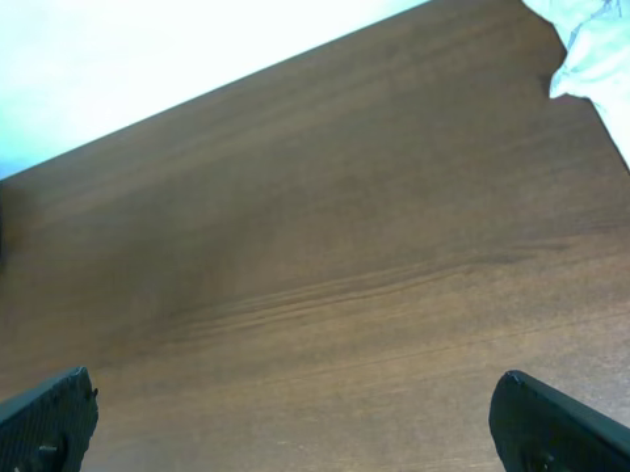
Calculate the distance from the point at (15, 167) to the point at (549, 314). Answer in centimetres. Number only.
=> 91.0
depth from camera for the point at (316, 228)
Answer in centimetres. Number only.
=> 55.0
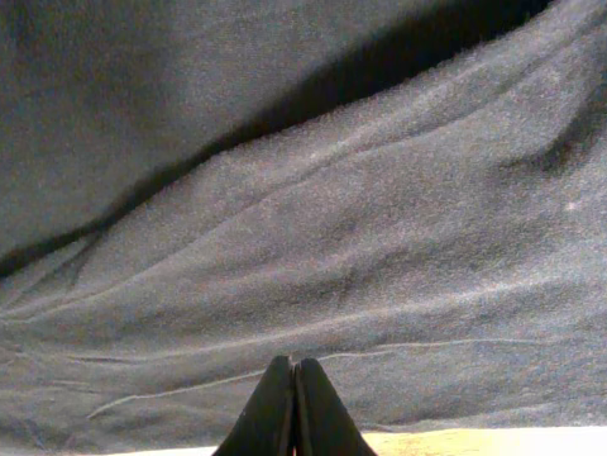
Calculate the distance from the point at (142, 74) to the point at (534, 364). Answer in centimetres. Number only.
=> 19.6
depth from camera for the point at (168, 324)
Answer in centimetres. Number only.
=> 20.1
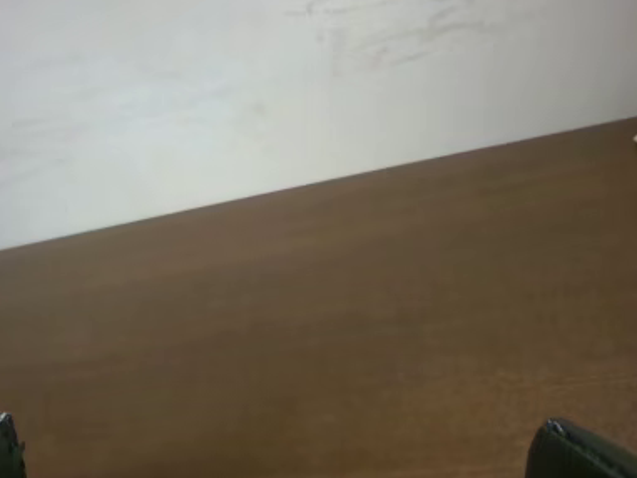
Calculate the distance from the point at (296, 383) to the point at (462, 452). Answer in centimetres. Number only.
=> 11.4
depth from camera for the point at (270, 189)
Answer in centimetres. Number only.
=> 64.4
